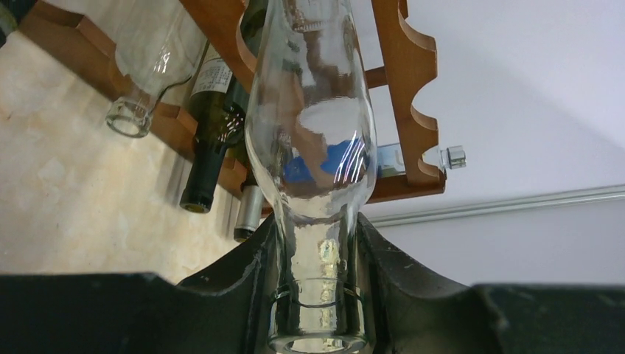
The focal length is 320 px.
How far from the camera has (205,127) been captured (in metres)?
0.33

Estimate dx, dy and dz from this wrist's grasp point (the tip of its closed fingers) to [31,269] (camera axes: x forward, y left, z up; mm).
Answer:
(44, 176, -37)

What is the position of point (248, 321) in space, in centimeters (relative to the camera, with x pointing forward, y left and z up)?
(7.2, 1.6, -3.3)

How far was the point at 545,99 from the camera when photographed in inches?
25.51

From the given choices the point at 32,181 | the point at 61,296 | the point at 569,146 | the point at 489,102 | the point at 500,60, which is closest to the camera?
the point at 61,296

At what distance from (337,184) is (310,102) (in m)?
0.03

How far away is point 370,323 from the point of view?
0.298ft

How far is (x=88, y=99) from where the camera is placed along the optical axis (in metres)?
0.25

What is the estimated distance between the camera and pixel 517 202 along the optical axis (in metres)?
0.95

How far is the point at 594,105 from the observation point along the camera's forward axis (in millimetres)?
654

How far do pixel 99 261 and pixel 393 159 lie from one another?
38.2 cm

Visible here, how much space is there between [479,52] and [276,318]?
62.7 cm

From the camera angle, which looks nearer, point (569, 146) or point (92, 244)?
point (92, 244)

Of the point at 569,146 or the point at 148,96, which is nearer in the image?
the point at 148,96

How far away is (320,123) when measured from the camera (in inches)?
4.46

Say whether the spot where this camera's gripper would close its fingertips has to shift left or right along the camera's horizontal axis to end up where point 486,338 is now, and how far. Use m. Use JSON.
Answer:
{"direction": "right", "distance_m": 0.019}

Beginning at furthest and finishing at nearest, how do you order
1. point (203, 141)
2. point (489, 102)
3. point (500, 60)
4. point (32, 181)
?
point (489, 102) > point (500, 60) > point (203, 141) > point (32, 181)

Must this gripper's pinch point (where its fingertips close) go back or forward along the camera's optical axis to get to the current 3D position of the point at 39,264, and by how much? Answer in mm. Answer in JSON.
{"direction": "forward", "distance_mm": 49}

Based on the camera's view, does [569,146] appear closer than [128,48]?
No

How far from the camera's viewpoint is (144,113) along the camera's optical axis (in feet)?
0.83

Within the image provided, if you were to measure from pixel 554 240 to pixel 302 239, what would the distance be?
1.03m

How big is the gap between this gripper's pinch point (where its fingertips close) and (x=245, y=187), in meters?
0.27

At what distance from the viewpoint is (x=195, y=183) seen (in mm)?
307

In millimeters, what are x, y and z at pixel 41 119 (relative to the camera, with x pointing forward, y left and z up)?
(212, 186, 39)

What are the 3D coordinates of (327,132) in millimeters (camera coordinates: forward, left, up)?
(113, -3, 16)

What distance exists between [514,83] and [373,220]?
59.7 cm

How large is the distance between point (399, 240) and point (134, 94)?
0.92 meters
